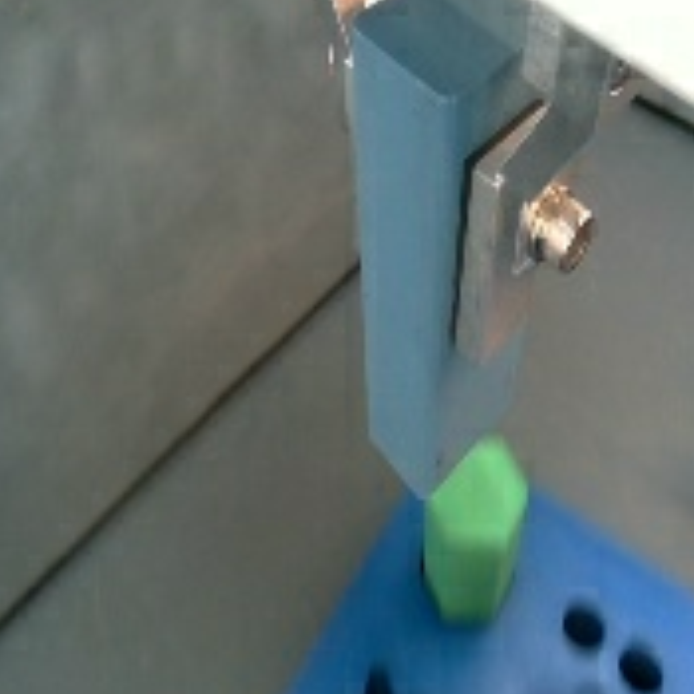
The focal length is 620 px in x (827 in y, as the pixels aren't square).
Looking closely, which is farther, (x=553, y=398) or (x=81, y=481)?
(x=553, y=398)

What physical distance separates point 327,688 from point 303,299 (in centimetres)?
22.1

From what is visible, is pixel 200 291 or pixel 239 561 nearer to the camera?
pixel 239 561

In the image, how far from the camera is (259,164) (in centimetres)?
42.2

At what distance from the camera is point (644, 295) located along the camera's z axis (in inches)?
16.69

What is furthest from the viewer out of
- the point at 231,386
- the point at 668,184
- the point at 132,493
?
the point at 668,184

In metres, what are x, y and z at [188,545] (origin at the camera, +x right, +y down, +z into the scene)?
(-0.090, 0.085, 0.357)

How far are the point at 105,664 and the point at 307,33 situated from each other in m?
0.325

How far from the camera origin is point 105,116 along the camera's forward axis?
37.7cm

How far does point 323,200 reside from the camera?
44.3cm

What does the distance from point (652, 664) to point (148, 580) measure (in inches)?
10.26

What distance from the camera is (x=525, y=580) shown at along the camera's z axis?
0.273 meters

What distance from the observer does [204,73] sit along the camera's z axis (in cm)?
40.7

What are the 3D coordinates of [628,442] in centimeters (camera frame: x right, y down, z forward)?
(17.2, 4.3, 36.4)

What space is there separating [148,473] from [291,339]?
0.114 metres

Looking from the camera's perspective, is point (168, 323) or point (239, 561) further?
point (168, 323)

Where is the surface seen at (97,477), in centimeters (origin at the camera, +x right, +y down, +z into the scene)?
(-14.3, 5.7, 36.6)

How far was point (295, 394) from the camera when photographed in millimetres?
407

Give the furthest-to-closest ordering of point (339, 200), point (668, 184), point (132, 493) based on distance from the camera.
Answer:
point (668, 184) > point (339, 200) > point (132, 493)

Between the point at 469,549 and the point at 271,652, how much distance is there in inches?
5.39

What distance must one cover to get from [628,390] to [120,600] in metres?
0.318

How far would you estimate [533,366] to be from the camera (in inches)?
15.77

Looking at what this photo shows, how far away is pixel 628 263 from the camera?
44.1 cm
